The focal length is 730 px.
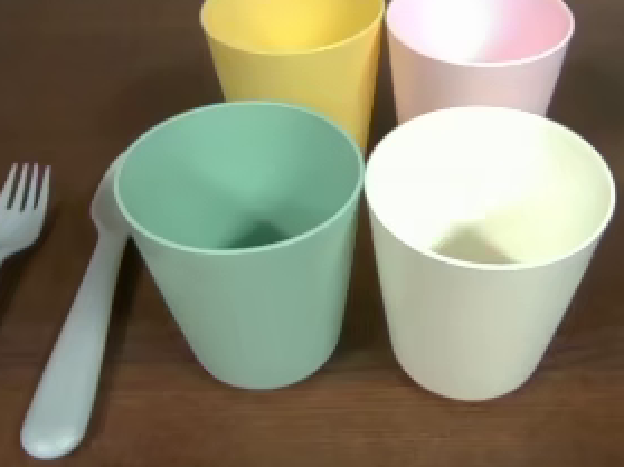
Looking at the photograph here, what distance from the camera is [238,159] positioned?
270 millimetres

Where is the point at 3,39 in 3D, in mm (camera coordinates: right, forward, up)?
(-195, 488, 123)

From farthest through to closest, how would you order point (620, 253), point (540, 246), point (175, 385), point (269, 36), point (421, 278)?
1. point (269, 36)
2. point (620, 253)
3. point (175, 385)
4. point (540, 246)
5. point (421, 278)

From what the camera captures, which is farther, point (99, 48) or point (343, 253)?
point (99, 48)

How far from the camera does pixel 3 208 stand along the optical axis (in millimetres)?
352

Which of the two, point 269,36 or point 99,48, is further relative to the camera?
point 99,48

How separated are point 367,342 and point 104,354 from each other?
10.4cm

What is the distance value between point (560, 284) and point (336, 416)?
0.098m

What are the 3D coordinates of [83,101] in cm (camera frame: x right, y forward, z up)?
(-12.7, 42.6, 7.4)

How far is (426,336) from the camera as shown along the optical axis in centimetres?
23.4

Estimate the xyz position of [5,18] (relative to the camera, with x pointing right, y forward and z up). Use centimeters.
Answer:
(-20.1, 50.8, 14.2)

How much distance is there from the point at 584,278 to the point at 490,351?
3.69 inches

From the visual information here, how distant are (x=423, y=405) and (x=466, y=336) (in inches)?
1.98

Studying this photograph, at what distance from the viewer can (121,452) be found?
259 mm

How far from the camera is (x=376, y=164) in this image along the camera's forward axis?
9.08 inches

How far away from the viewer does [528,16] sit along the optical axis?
12.39 inches

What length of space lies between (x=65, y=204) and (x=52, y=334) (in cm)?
8.1

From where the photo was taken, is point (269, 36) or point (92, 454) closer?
point (92, 454)

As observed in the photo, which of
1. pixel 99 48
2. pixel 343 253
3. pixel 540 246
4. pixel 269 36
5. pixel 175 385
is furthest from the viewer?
pixel 99 48

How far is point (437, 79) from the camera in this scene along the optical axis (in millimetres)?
284

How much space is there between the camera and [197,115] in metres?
0.254

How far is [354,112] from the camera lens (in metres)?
0.317

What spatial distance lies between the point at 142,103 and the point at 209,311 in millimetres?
220
